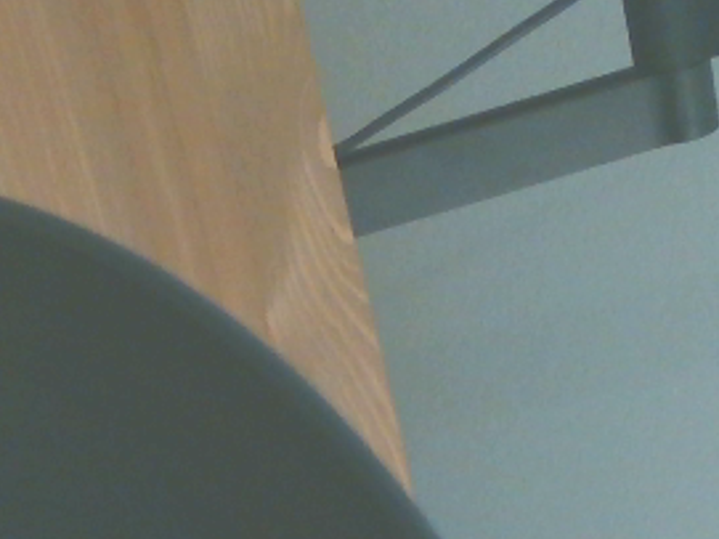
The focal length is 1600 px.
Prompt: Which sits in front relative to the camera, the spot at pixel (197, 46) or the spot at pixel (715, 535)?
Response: the spot at pixel (197, 46)

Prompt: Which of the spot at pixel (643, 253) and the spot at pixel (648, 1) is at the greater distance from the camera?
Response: the spot at pixel (643, 253)

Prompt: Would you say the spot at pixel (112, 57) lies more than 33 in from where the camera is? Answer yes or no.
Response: no

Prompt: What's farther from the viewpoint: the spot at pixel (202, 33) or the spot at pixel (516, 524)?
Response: the spot at pixel (516, 524)

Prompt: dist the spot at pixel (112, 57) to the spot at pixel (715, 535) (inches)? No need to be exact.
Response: ~20 in

